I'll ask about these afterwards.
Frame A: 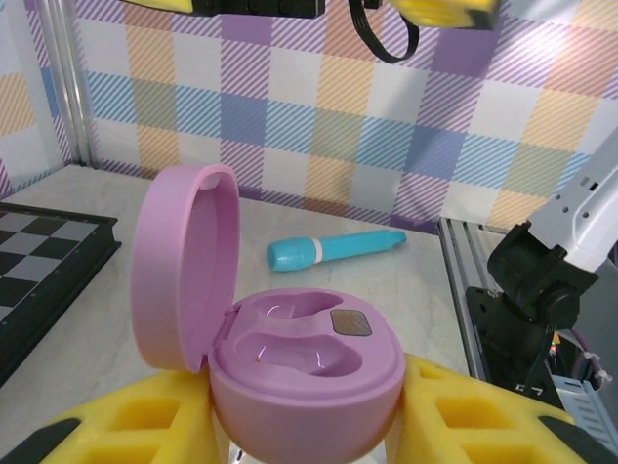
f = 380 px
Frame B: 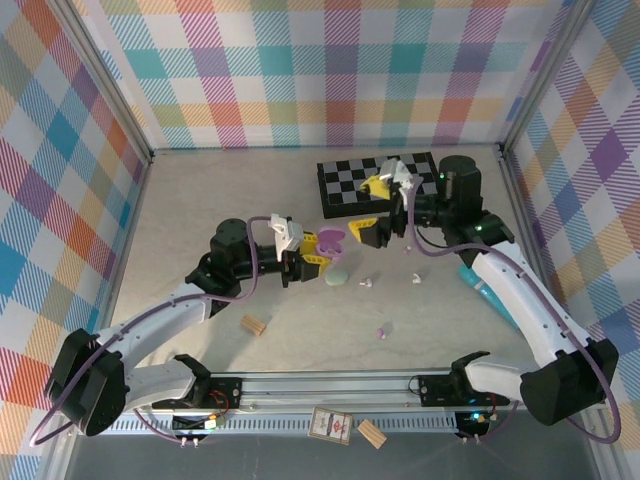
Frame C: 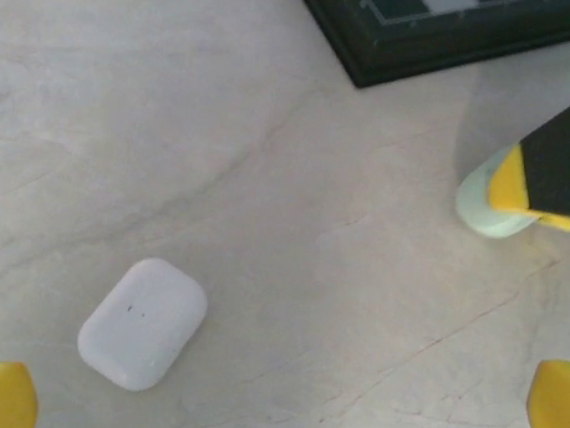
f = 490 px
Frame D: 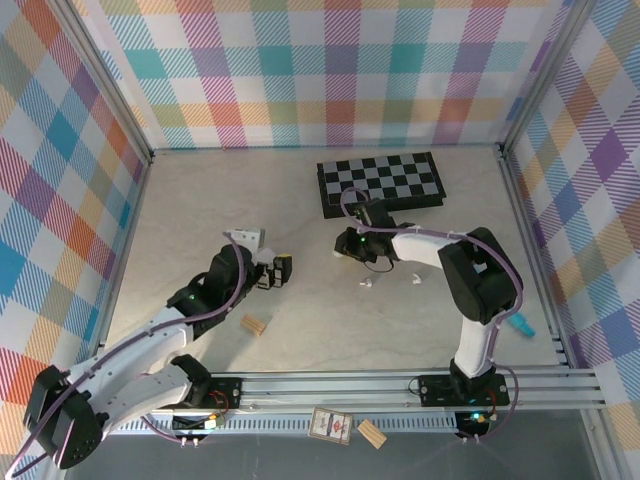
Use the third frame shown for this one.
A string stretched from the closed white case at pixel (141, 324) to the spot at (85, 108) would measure 0.153 metres.
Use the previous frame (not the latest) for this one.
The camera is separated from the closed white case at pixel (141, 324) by 0.225 metres.
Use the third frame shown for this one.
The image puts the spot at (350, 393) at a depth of 0.244 metres.
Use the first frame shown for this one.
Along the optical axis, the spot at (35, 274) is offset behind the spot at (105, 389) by 0.058 metres.
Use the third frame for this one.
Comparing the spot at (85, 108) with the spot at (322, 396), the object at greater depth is the spot at (85, 108).
